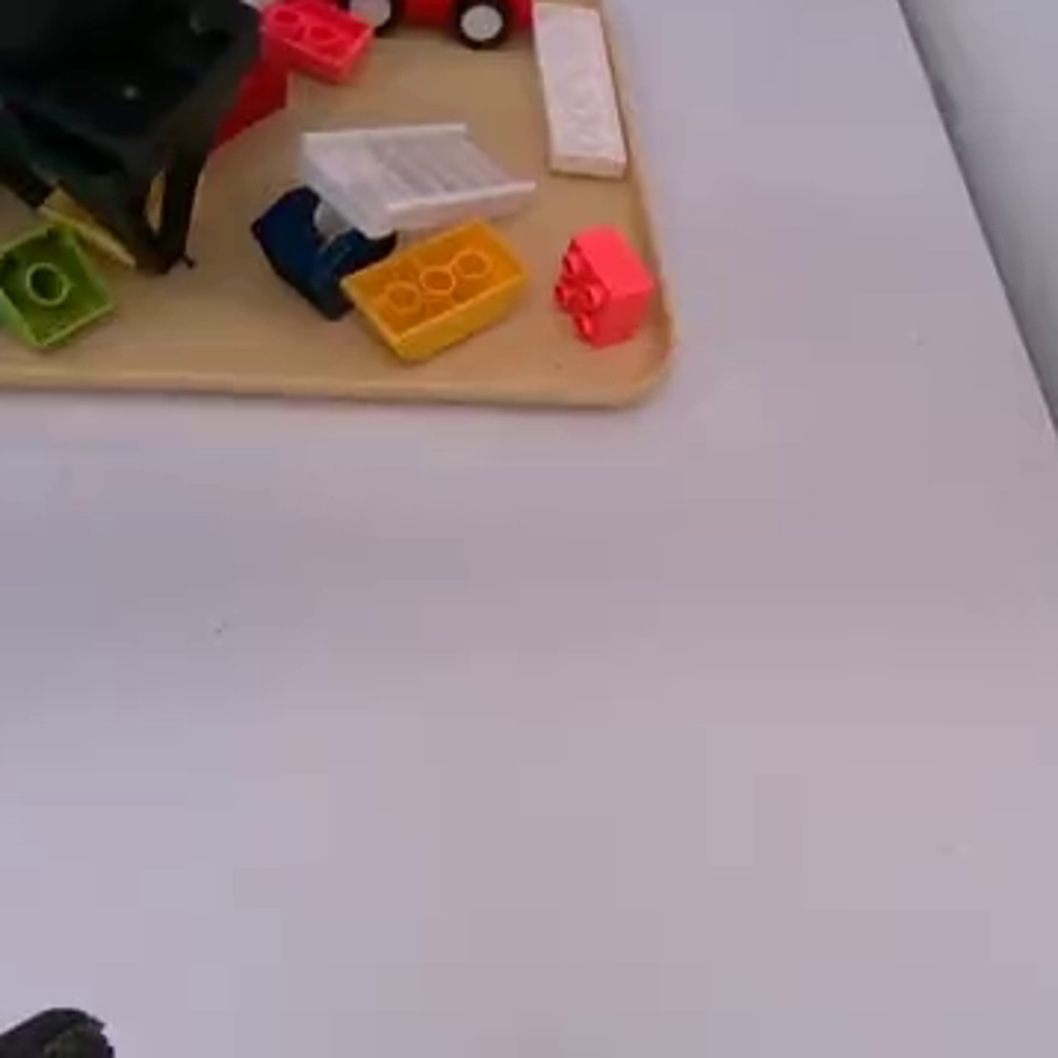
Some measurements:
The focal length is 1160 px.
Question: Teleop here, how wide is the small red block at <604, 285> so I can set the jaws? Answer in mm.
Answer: 38 millimetres

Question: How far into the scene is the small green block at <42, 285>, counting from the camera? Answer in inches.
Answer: 15.3 inches

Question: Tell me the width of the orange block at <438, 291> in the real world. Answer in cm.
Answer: 4.0 centimetres

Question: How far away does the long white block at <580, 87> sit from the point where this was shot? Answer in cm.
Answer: 50.7 centimetres

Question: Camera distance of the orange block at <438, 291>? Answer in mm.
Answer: 424 millimetres

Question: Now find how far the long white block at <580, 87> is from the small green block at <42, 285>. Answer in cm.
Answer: 24.4 centimetres

